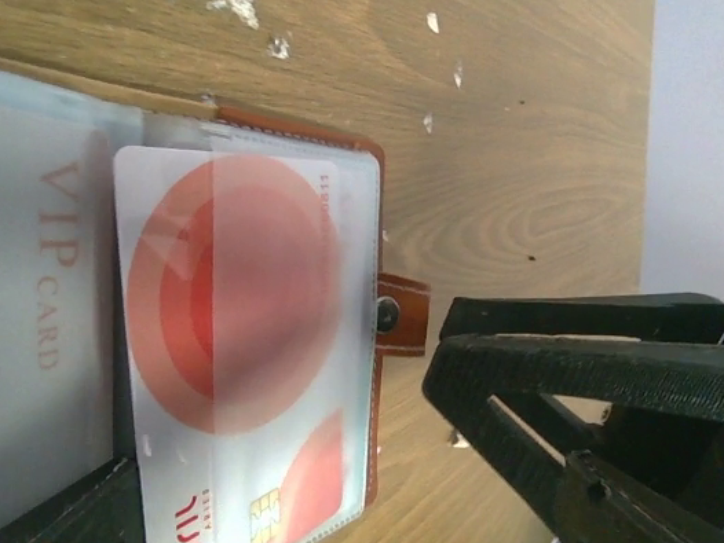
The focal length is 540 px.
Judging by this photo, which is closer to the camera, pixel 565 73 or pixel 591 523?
pixel 591 523

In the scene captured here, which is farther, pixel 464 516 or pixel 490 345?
pixel 464 516

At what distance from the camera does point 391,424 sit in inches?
6.76

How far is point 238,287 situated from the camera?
10.4 centimetres

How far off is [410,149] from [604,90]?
228 mm

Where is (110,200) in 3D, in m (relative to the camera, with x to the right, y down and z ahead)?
(-0.040, -0.011, 0.086)

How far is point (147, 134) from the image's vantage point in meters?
0.090

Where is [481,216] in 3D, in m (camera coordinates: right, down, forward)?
(0.046, -0.021, 0.213)

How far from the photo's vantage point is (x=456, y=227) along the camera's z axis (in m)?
0.197

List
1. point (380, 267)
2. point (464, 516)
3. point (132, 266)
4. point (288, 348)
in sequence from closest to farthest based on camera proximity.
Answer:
point (132, 266) < point (288, 348) < point (380, 267) < point (464, 516)

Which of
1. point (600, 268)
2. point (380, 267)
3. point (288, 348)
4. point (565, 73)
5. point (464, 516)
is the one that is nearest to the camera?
point (288, 348)

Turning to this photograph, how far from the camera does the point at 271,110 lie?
12.4 centimetres

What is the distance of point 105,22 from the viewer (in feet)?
0.303

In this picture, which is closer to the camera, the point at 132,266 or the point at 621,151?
the point at 132,266

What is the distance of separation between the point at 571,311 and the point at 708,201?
0.397 metres

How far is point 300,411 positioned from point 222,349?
0.028 meters

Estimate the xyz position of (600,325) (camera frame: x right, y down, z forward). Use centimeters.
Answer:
(6.8, 1.5, 15.4)

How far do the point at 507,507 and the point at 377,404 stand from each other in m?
0.139

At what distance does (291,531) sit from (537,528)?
0.743 feet

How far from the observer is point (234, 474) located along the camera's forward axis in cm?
10.7

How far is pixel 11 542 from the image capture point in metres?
0.062

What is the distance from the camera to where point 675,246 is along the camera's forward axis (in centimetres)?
48.6

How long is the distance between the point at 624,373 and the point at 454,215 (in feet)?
0.333
